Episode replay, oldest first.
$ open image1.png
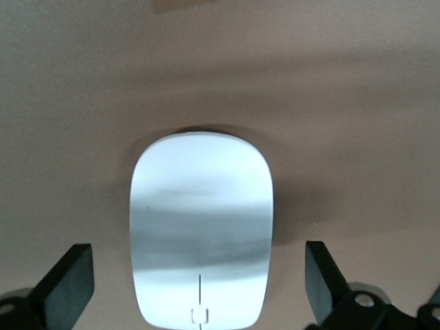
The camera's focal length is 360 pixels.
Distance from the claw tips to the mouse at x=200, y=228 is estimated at 15 mm.
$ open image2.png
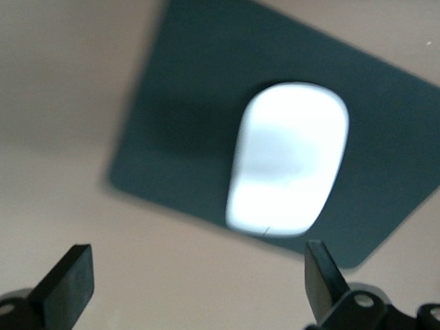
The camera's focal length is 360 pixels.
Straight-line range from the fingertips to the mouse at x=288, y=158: 83 mm.
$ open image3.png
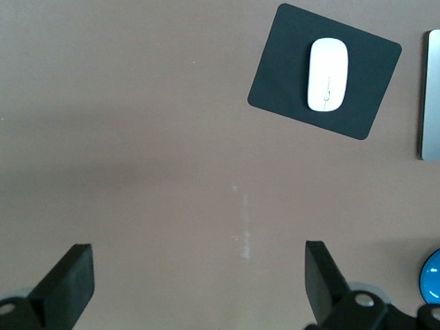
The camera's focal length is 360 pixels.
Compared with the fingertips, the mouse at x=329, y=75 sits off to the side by 172 mm to the right.
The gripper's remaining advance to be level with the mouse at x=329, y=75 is 395 mm.
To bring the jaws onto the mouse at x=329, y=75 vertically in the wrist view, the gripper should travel 86 mm up.
